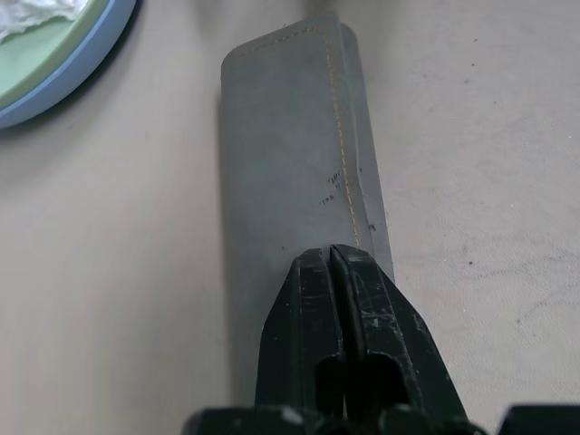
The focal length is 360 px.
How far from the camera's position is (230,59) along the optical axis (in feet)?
0.43

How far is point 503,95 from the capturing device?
122 mm

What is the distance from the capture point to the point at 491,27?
0.13 metres

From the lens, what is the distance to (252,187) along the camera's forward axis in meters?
0.12

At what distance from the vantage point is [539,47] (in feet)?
0.40

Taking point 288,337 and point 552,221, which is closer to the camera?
point 288,337

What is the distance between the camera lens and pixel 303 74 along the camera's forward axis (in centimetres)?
11.9

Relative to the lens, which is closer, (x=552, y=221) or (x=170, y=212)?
(x=552, y=221)

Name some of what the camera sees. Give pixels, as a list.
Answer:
- light blue plate (86, 67)

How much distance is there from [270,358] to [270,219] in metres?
0.06

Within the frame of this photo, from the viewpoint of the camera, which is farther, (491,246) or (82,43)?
(82,43)

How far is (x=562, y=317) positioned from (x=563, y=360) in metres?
0.01

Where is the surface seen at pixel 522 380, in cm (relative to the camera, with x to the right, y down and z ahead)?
(6.6, 4.6, 10.0)

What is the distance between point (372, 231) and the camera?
0.340ft

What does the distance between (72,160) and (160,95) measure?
62mm

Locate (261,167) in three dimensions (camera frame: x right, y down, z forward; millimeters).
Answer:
(-9, -17, 117)

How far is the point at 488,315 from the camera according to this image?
0.11 meters

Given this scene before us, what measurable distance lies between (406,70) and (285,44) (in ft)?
0.15
